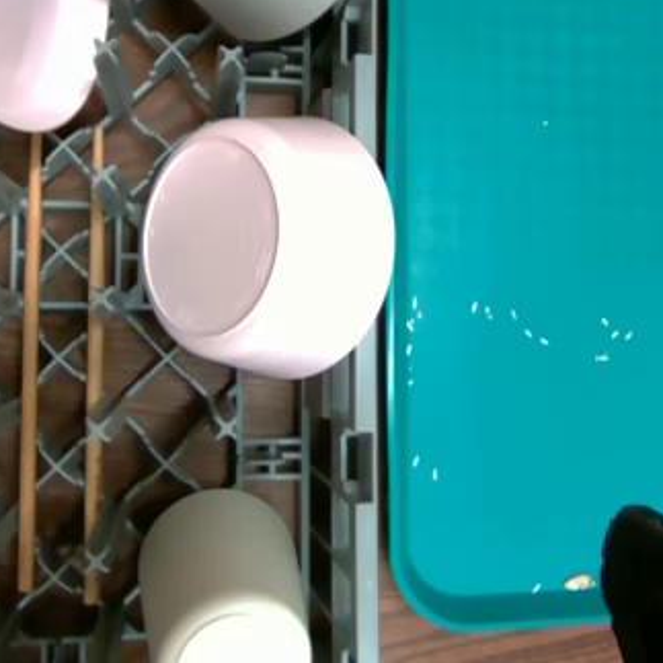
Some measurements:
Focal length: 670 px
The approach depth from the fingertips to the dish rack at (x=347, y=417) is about 16.3 cm.
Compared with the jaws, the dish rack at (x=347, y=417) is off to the right.
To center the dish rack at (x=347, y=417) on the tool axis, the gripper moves 2.6 cm to the right and 10.1 cm down.
